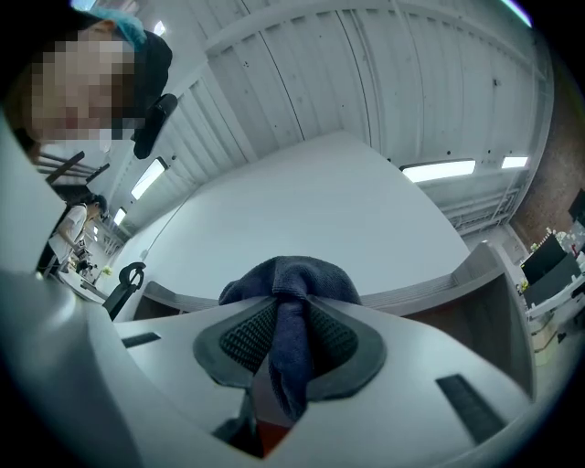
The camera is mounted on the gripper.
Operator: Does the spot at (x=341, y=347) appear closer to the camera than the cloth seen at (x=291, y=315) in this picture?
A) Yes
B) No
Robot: A
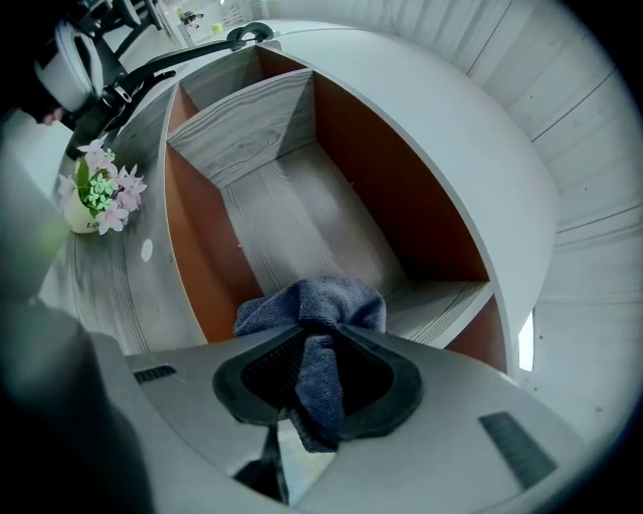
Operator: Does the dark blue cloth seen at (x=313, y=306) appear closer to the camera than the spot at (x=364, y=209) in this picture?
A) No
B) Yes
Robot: B
